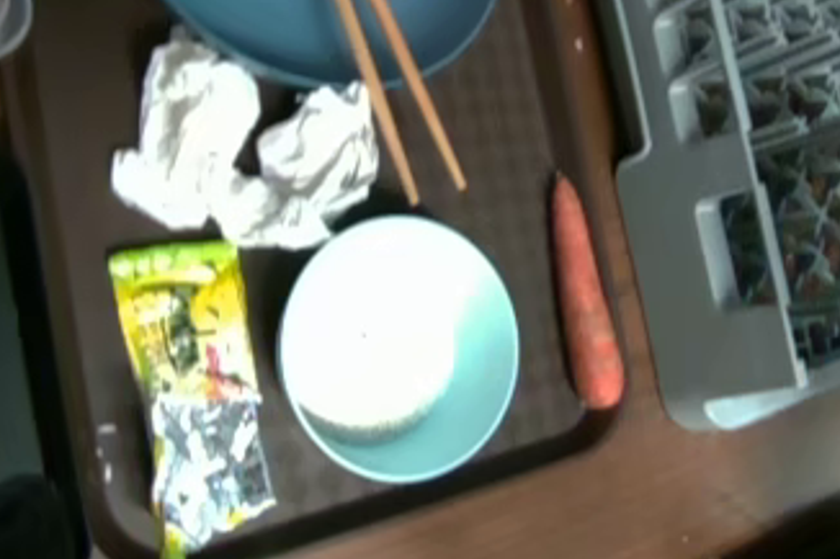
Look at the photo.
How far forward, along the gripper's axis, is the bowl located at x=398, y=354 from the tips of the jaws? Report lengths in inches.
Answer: ~10.9 in
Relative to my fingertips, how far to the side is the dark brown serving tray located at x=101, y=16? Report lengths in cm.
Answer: 16.6 cm left
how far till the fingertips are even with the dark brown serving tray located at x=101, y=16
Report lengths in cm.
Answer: ~31.9 cm
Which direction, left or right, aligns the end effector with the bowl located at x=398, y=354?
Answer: Left
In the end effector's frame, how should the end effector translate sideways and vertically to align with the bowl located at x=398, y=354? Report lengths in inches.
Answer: 1.2 in left; 6.7 in down
